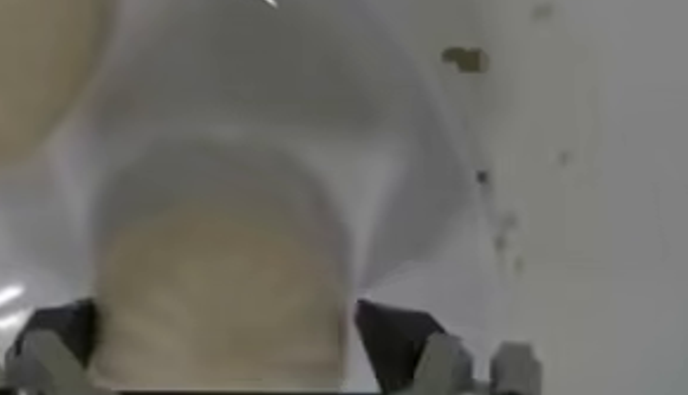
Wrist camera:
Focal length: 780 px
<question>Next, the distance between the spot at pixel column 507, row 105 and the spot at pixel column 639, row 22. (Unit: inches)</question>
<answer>2.1 inches</answer>
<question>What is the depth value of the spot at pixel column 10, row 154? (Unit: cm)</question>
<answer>20.7 centimeters</answer>
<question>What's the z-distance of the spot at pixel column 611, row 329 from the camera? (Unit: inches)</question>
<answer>11.2 inches</answer>
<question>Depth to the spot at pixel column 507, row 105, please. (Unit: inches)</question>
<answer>10.4 inches</answer>
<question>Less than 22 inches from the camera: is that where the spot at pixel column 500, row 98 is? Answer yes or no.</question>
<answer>yes</answer>
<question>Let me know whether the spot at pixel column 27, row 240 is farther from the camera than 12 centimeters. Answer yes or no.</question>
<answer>yes</answer>
